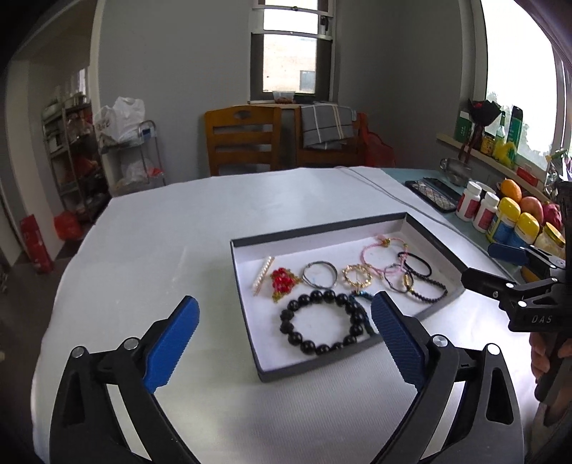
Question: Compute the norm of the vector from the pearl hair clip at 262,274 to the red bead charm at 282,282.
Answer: 3.6 cm

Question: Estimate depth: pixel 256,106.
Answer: 100.3 cm

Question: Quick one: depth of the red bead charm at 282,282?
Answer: 24.4 cm

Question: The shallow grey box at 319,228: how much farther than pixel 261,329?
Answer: 8.7 cm

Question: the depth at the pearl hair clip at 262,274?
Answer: 27.1 cm

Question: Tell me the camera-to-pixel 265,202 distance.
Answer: 42.9 cm

